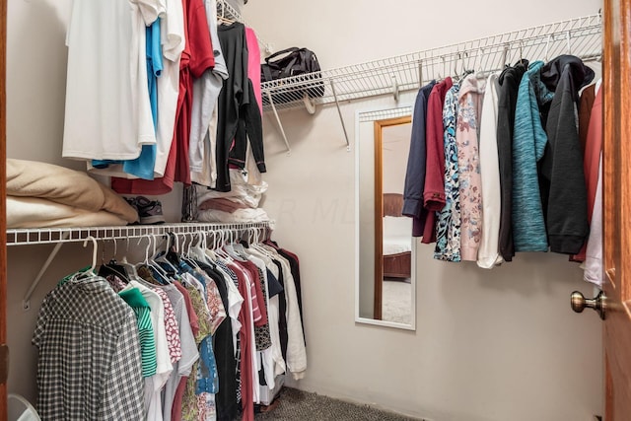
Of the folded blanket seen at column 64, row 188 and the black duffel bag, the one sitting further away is the black duffel bag.
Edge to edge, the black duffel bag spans 0.41 m.
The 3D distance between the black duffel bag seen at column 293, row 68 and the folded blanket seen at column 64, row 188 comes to 1.50 m.
